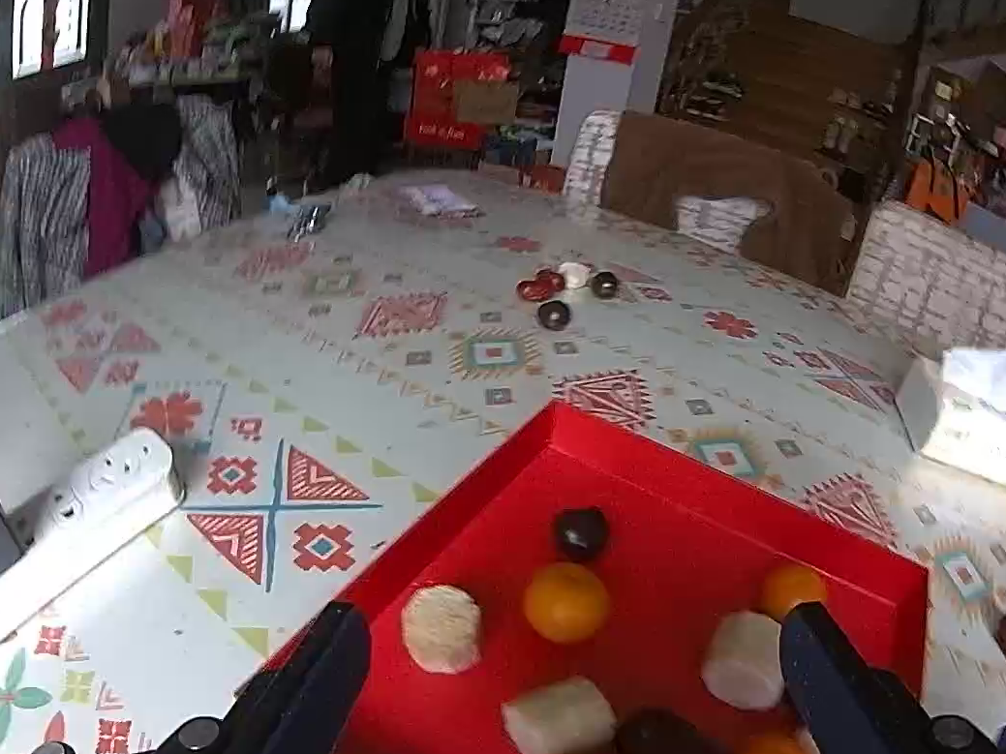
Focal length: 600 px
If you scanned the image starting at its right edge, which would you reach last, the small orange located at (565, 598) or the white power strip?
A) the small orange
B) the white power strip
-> B
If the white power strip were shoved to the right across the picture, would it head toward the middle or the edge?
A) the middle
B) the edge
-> A
